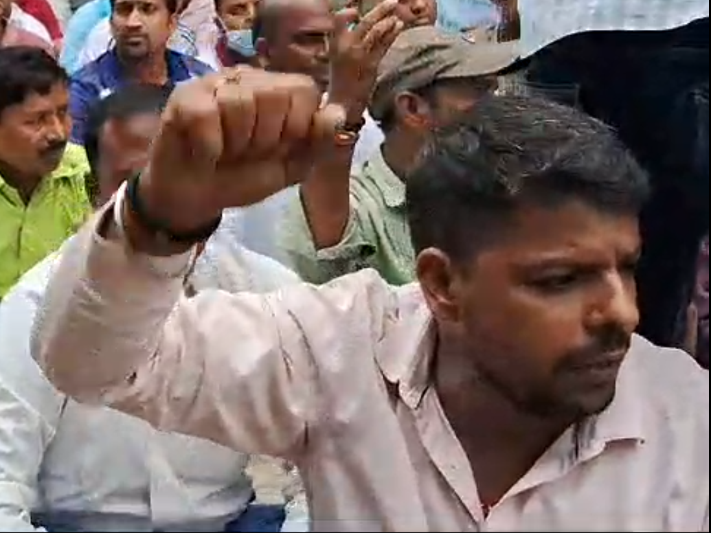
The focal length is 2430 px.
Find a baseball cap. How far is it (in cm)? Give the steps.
Position in the image: (435, 63)
Edges: (375, 81), (515, 43)
Size in the image = √((515 - 375)² + (81 - 43)²) = 145 px
Real size ≈ 20.3 cm
Depth = focal length · real size / size in the image = 2430 · 20.3 / 145 = 340.2 cm
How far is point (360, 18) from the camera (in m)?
3.096
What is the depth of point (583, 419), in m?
2.922
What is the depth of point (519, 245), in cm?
291.1
